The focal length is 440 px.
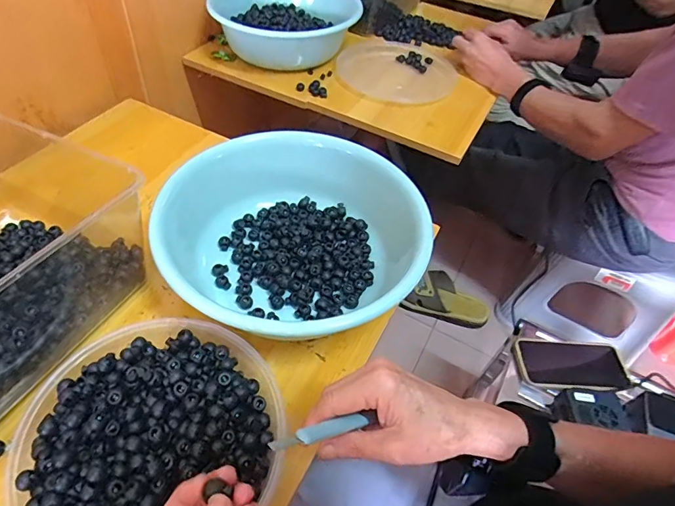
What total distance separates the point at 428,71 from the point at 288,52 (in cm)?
28.0

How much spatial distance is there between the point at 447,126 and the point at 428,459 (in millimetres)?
633

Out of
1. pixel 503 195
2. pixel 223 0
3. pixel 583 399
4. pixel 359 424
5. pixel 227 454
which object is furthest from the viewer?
pixel 503 195

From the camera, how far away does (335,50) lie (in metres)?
0.856

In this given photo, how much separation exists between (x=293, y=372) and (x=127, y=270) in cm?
21.8

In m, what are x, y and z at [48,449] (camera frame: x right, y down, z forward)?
(-0.242, 0.165, 0.346)

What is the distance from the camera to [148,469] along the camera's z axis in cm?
35.2

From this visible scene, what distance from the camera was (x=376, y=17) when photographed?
96.7 centimetres

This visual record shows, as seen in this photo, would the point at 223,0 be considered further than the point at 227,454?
Yes

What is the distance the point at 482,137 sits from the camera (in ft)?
3.466

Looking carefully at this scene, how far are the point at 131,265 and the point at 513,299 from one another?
902 millimetres

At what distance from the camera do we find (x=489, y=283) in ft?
4.394

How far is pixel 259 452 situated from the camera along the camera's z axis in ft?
1.294

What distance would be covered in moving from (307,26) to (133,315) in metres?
0.691

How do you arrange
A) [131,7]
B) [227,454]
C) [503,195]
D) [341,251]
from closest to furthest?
[227,454], [341,251], [131,7], [503,195]

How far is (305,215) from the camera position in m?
0.591

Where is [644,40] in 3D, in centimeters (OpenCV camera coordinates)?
(57.3, -40.0, 87.2)

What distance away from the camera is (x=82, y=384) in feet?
1.260

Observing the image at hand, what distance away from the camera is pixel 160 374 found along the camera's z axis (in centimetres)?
39.9

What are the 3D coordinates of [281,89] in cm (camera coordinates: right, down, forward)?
(-10.8, -31.0, 81.7)

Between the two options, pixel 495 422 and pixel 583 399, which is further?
pixel 583 399

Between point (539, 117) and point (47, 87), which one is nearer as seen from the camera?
point (47, 87)

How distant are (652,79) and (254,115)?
2.127 feet
